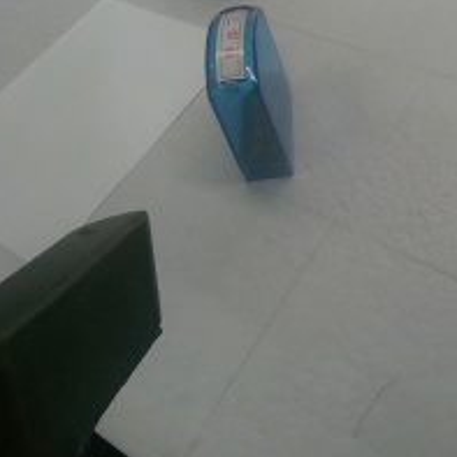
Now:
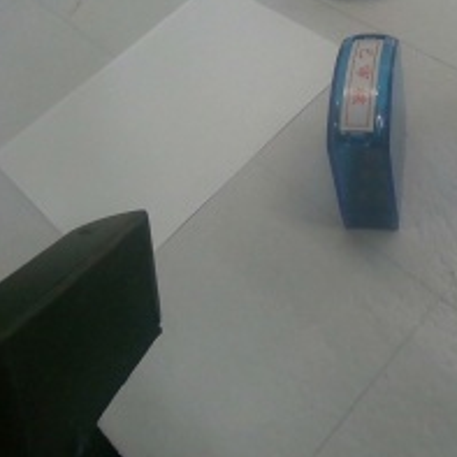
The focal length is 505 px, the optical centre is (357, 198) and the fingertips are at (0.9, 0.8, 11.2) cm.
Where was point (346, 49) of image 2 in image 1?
[216, 21]
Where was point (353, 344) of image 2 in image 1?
[264, 273]
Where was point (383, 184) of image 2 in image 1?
[269, 133]
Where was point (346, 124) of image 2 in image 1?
[222, 76]
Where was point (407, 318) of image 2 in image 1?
[308, 244]
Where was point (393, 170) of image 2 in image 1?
[273, 118]
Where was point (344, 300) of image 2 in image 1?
[252, 239]
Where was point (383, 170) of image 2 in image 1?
[266, 121]
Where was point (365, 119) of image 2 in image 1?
[236, 70]
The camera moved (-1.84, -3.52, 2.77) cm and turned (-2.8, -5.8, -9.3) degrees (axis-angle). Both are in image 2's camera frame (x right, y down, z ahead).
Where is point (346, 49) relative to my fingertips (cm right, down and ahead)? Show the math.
Match in image 1: (216, 21)
Lens distortion: small
Corrected for the turn = (216, 21) rotated by (2.8, 5.8, 9.3) degrees = (300, -20)
Disparity in y = -20 - 49 = -69 px
Pixels from centre = -20 - 198 = -218 px
Depth = (focal length × move down - pixels from centre × move ahead) / disparity = (505 × (-3.52) - (-218) × 2.77) / (-69) = (-1777.6 - (-603.86)) / (-69) = -1173.74 / (-69) = 17.0 cm
Right of the camera = (x - centre x) × depth / focal length = (346 - 357) × 17.0 / 505 = -0.4 cm
Down from the camera = (y - centre y) × depth / focal length = (49 - 198) × 17.0 / 505 = -5.0 cm
From the fingertips = (right, down, depth) - fingertips = (-0.4, -5.0, 17.0) - (0.9, 0.8, 11.2) = (-1.3, -5.8, 5.8) cm
Would closing now pinch that exact spot? no
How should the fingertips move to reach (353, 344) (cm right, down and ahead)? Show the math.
Match in image 1: (264, 273)
Lens distortion: small
Corrected for the turn = (264, 273) rotated by (2.8, 5.8, 9.3) degrees = (308, 236)
Disparity in y = 236 - 344 = -108 px
Pixels from centre = 236 - 198 = 38 px
Depth = (focal length × move down - pixels from centre × move ahead) / disparity = (505 × (-3.52) - 38 × 2.77) / (-108) = (-1777.6 - 105.26) / (-108) = -1882.86 / (-108) = 17.4 cm
Right of the camera = (x - centre x) × depth / focal length = (353 - 357) × 17.4 / 505 = -0.1 cm
Down from the camera = (y - centre y) × depth / focal length = (344 - 198) × 17.4 / 505 = 5.0 cm
From the fingertips = (right, down, depth) - fingertips = (-0.1, 5.0, 17.4) - (0.9, 0.8, 11.2) = (-1.0, 4.2, 6.2) cm
Would closing now pinch that exact spot? no
